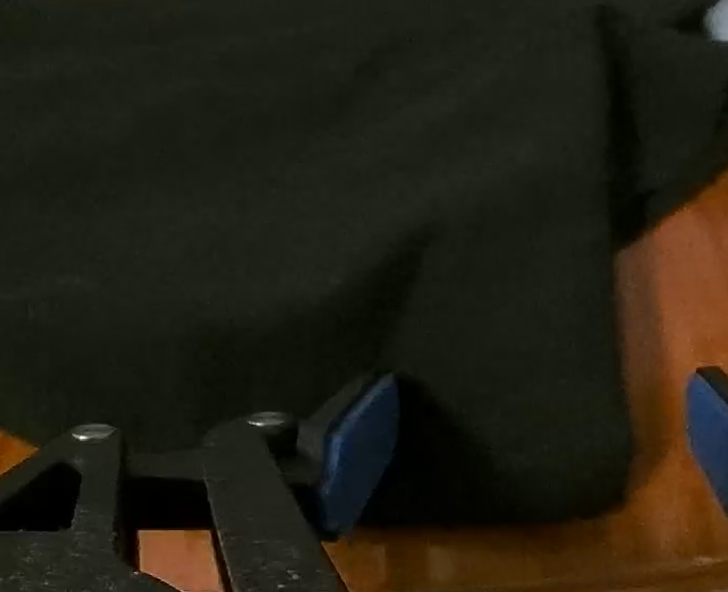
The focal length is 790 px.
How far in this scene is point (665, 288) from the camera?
0.661ft

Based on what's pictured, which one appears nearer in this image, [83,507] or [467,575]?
[83,507]

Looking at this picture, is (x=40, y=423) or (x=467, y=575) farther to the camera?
(x=40, y=423)

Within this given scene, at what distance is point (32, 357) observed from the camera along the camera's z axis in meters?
0.192

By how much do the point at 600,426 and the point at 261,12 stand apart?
10.20 inches

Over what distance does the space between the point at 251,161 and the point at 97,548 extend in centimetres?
19.4

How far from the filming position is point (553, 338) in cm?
17.0

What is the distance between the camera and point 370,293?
0.184 metres

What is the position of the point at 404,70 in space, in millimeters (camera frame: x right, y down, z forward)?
(13, -80, 278)

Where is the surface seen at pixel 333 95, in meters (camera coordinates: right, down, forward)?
(-0.012, -0.069, 0.274)

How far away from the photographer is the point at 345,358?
6.59 inches

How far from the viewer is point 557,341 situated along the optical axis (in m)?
0.169

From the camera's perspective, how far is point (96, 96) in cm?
30.1

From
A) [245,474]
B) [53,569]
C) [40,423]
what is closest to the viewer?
[53,569]

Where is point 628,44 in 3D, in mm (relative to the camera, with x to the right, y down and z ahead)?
(85, -82, 242)

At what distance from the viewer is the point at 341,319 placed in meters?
0.176

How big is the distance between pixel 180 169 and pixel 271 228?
0.056 metres

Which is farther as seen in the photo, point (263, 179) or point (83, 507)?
point (263, 179)

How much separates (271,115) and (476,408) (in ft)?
0.494

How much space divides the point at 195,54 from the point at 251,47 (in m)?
0.024

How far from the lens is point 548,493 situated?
156 mm

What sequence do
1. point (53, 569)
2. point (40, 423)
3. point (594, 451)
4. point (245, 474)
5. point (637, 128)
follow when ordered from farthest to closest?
1. point (637, 128)
2. point (40, 423)
3. point (594, 451)
4. point (245, 474)
5. point (53, 569)

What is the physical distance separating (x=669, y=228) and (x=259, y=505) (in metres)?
0.169
